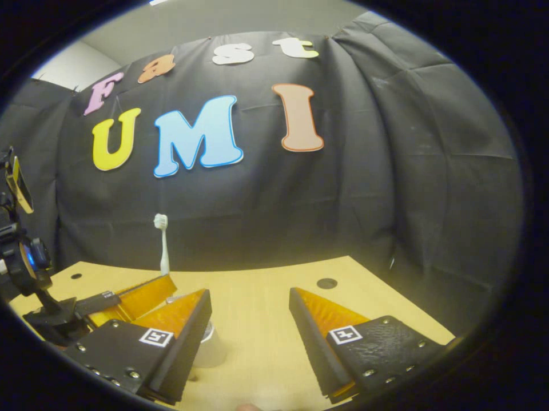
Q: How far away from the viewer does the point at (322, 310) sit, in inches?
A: Around 4 in
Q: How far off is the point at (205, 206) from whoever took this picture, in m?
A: Around 0.59 m
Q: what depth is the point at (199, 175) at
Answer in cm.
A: Around 58 cm
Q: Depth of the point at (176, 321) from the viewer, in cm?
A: Around 8 cm
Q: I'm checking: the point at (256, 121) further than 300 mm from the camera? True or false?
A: True
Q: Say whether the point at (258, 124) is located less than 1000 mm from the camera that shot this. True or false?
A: True
